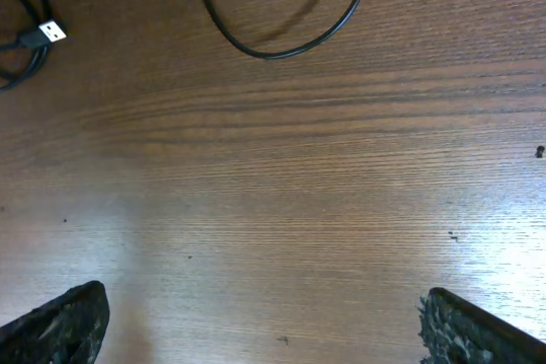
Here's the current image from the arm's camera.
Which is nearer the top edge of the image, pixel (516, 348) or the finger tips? The finger tips are closer to the top edge than pixel (516, 348).
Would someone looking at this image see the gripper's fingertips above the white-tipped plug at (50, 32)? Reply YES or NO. NO.
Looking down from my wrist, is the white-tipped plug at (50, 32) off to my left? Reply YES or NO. YES
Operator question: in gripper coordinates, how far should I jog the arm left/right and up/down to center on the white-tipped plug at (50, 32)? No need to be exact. Move the gripper 15 centimetres to the left and 7 centimetres up.
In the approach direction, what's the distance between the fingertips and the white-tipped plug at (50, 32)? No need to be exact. Estimated 17 centimetres.
